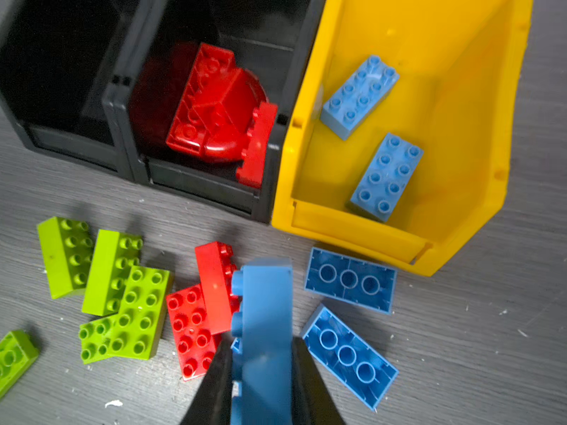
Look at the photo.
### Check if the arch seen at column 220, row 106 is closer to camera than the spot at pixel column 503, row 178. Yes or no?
no

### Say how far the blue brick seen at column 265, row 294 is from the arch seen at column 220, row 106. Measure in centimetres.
14.5 cm

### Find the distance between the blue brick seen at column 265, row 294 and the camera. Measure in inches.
3.3 in

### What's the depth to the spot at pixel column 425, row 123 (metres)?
0.225 m

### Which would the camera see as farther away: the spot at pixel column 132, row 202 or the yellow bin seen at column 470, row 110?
the spot at pixel column 132, row 202

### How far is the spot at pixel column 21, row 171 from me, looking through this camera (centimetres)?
23.2 cm

